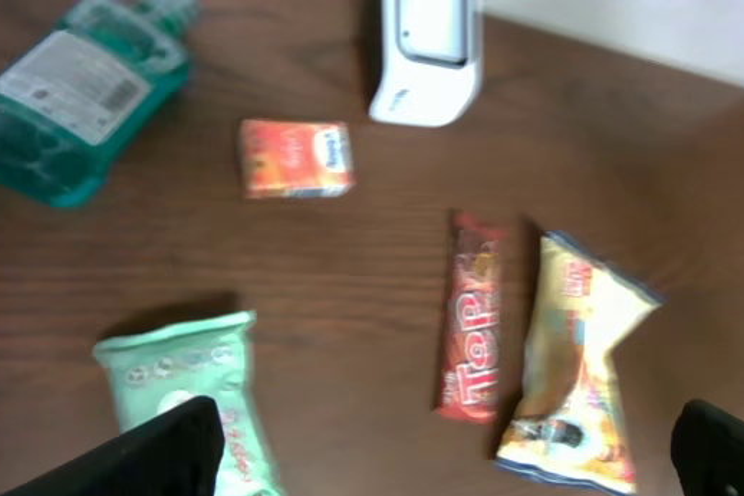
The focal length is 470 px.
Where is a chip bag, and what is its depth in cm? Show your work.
Pixel: (563, 447)
Edges: (563, 483), (608, 266)
Size in pixels = sqrt((608 - 563)**2 + (483 - 266)**2) = 222 px
True size ~ 20.0 cm
Distance = focal length * true size / size in pixels = 470 * 20.0 / 222 = 42.3 cm
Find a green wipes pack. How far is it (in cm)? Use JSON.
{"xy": [174, 364], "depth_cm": 27.3}
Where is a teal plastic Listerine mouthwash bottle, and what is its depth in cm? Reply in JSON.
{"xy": [75, 98], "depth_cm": 27.9}
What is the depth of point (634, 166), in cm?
62.7
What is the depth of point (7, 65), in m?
0.28
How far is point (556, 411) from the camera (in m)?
0.39
